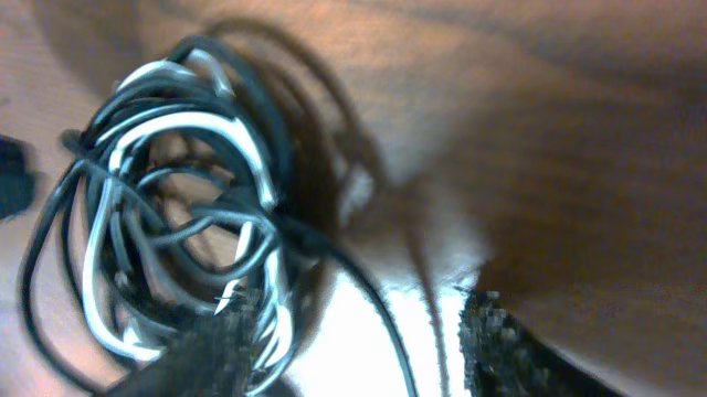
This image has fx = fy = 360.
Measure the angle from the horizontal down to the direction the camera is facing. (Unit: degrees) 60 degrees
